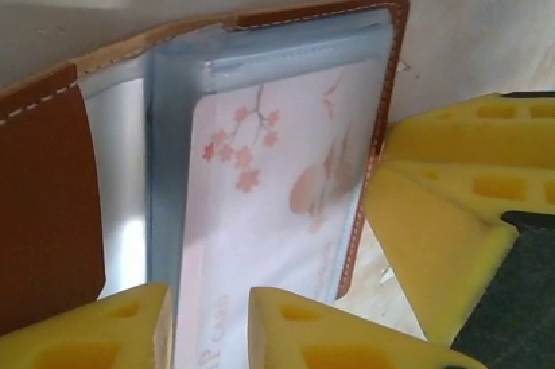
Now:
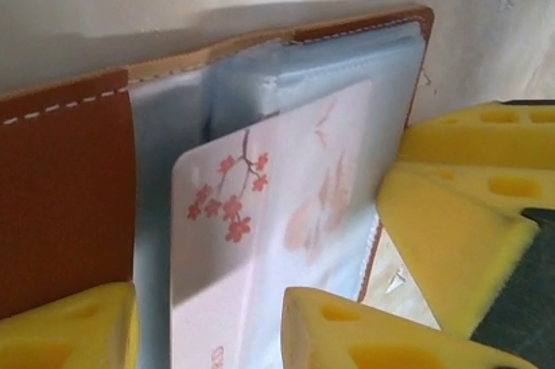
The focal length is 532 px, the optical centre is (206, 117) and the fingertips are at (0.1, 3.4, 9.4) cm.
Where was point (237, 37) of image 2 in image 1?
[172, 22]
